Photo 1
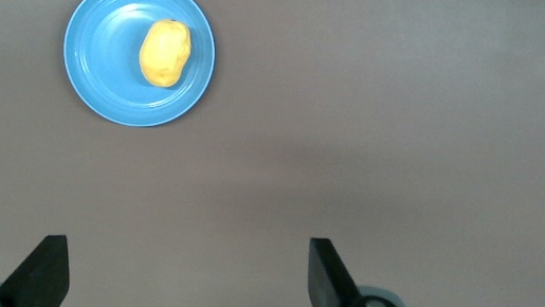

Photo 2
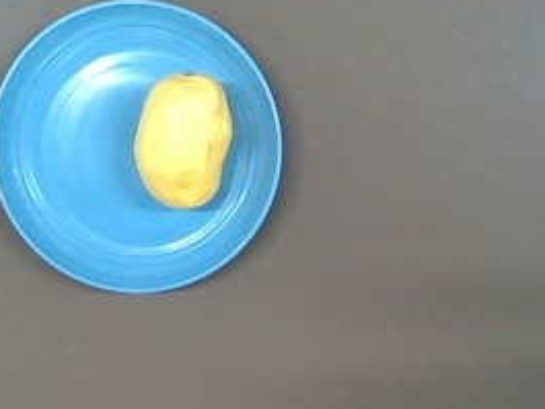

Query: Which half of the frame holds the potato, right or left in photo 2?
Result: left
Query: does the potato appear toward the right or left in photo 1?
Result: left
